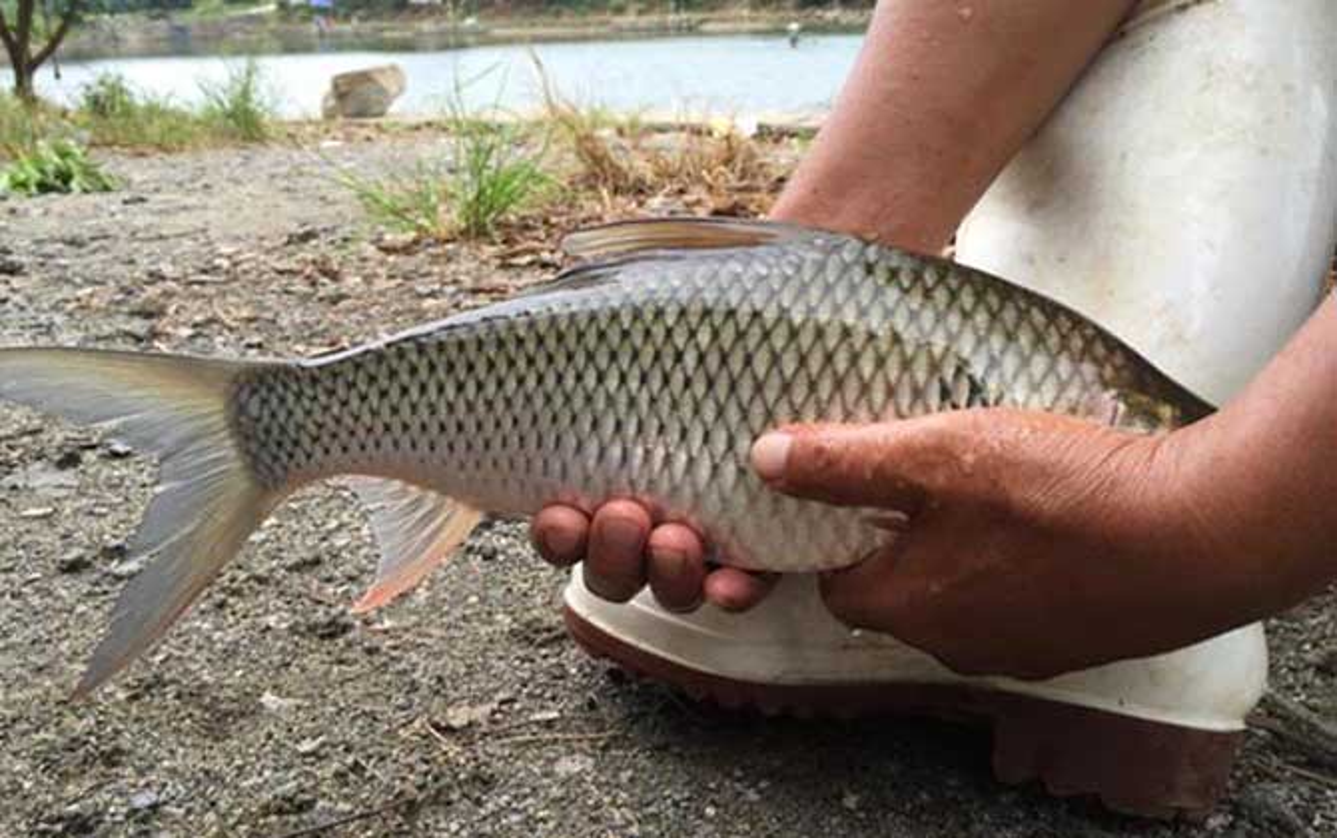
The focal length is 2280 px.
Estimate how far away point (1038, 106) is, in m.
0.970
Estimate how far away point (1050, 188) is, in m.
0.970
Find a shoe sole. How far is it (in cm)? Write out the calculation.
Pixel: (1014, 721)
Edges: (571, 631), (1224, 781)
Span in the image = sqrt((1224 - 571)^2 + (781 - 631)^2) = 670 px
Actual span: about 27.4 cm
Distance = focal length * actual span / span in the image = 2280 * 27.4 / 670 = 93.2 cm
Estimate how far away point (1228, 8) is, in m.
0.954
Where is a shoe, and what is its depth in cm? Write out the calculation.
Pixel: (1032, 723)
Edges: (565, 615), (1236, 741)
Span in the image = sqrt((1236 - 565)^2 + (741 - 615)^2) = 683 px
Actual span: about 28.1 cm
Distance = focal length * actual span / span in the image = 2280 * 28.1 / 683 = 93.8 cm
